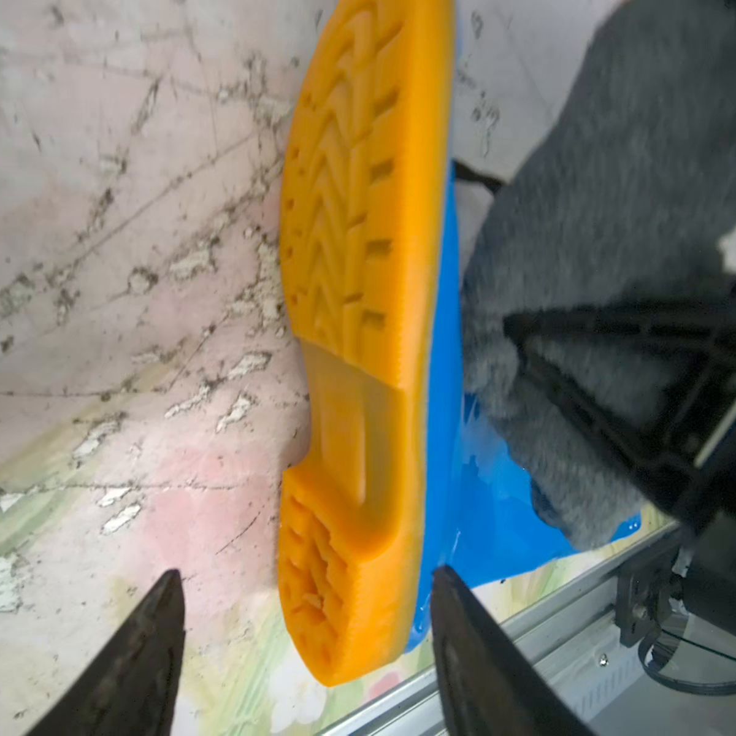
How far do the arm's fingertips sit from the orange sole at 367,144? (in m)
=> Distance is 0.107 m.
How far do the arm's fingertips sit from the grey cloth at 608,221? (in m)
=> Distance is 0.129 m.
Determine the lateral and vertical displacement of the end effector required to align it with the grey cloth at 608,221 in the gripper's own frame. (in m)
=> The in-plane displacement from the gripper axis to the grey cloth at 608,221 amounts to 0.089 m to the right and 0.067 m up.
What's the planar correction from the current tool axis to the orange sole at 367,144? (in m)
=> It's 0.016 m to the right and 0.086 m up in the gripper's frame.
